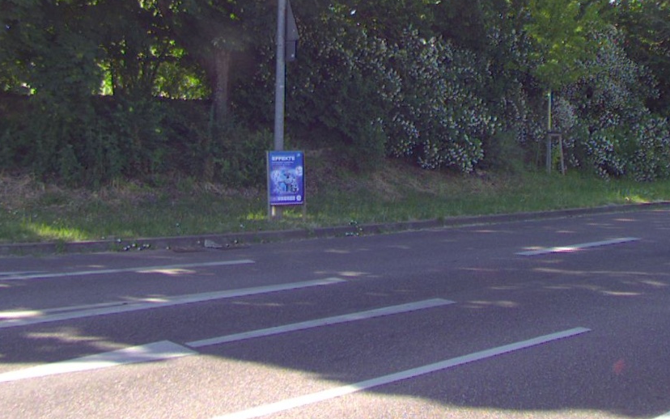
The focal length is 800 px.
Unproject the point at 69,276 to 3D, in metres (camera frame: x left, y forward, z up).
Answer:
(2.91, 8.74, -0.70)

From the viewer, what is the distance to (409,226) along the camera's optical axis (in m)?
14.3

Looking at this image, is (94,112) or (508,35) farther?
(508,35)

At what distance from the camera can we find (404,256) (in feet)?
35.0

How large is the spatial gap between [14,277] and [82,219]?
385cm

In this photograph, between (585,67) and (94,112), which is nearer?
(94,112)

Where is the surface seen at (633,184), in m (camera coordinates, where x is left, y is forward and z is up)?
(-8.18, 22.45, 0.70)

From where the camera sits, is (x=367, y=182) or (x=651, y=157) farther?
(x=651, y=157)

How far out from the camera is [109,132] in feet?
49.1

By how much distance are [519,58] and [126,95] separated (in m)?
14.1

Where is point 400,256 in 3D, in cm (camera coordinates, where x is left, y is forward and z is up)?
(-85, 1066, -58)

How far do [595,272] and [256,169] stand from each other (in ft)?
26.8

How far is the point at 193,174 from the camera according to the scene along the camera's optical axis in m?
15.8

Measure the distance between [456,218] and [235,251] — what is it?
18.0ft

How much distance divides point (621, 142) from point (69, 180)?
16.4 meters

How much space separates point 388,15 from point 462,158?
4.18 m

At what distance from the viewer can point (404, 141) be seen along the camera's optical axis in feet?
66.0

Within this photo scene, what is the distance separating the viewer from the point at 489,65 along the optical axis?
24.5 m

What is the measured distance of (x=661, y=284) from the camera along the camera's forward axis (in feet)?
29.1

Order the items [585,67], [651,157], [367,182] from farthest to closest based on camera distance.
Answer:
[651,157]
[585,67]
[367,182]

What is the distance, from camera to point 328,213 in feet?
46.9

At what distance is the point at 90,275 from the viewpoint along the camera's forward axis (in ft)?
28.9

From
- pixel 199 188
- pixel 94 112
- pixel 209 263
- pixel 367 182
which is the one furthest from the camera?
pixel 367 182
